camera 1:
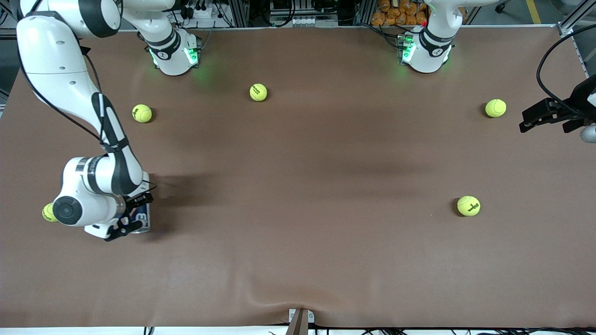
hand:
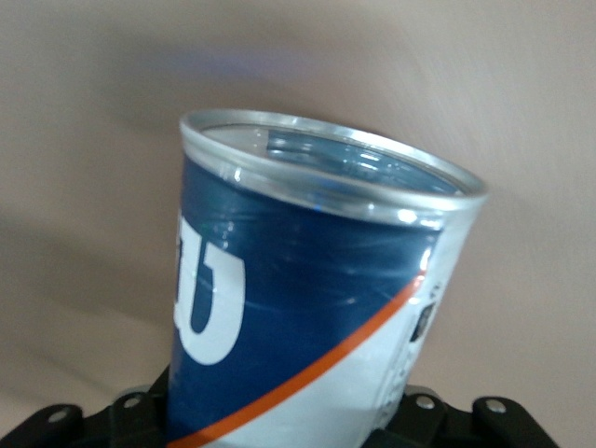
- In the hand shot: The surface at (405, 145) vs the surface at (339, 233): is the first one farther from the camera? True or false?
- True
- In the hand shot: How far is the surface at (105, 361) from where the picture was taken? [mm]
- 183 millimeters
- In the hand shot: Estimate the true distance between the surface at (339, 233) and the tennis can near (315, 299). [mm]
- 16 millimeters
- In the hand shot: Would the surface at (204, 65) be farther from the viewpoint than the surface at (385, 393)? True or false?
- True
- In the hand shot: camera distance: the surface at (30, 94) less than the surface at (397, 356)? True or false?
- False
